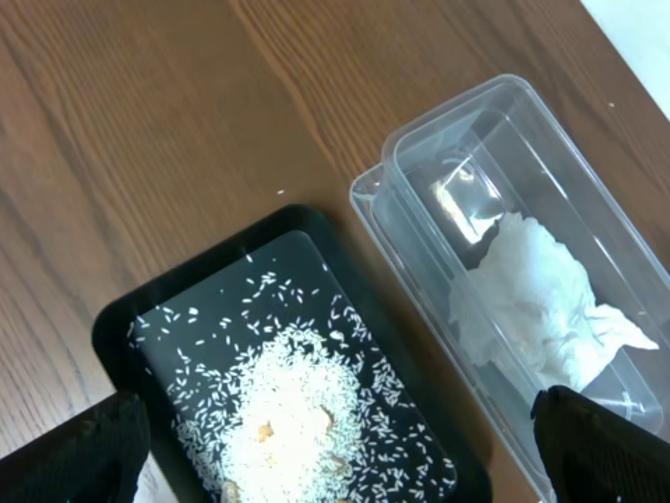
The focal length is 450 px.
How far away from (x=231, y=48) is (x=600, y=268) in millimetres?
381

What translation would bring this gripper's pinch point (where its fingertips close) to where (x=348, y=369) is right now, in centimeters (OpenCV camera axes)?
(1.1, 6.3, 27.6)

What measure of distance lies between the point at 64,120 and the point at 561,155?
0.41 m

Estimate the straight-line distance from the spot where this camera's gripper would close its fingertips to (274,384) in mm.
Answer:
278

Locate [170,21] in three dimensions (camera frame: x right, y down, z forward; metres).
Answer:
(-0.154, -0.215, 0.422)

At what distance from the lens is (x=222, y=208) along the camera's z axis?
38.9 cm

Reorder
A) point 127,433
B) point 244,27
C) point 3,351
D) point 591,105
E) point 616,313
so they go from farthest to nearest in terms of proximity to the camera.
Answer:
point 591,105, point 244,27, point 616,313, point 3,351, point 127,433

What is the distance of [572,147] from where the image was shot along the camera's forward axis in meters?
0.34

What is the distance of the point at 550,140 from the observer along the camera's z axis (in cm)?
35.2

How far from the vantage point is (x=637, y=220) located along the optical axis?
0.45m

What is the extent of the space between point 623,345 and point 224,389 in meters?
0.33

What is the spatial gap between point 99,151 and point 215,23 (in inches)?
6.48

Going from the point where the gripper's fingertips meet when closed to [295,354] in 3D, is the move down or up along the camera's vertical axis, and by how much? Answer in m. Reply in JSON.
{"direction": "down", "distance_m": 0.049}

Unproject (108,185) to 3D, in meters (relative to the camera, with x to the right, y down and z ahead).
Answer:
(-0.189, -0.055, 0.378)

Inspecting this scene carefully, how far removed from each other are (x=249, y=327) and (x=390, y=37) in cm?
31.9

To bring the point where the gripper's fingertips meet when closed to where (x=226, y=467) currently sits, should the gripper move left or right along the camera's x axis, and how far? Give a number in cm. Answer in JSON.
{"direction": "left", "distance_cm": 8.1}

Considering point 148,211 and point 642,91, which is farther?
point 642,91

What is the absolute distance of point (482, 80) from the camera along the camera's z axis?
46.4 centimetres

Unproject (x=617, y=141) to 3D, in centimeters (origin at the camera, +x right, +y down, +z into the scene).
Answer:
(29.8, -11.6, 47.3)

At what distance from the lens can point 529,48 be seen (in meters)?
0.48

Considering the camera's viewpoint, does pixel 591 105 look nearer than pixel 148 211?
No

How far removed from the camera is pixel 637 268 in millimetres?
343

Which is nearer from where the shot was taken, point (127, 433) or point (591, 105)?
point (127, 433)

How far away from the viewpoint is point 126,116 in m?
0.39

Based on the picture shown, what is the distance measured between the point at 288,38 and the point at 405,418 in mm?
365

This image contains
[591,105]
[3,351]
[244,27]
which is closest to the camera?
[3,351]

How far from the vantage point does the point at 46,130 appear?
380 mm
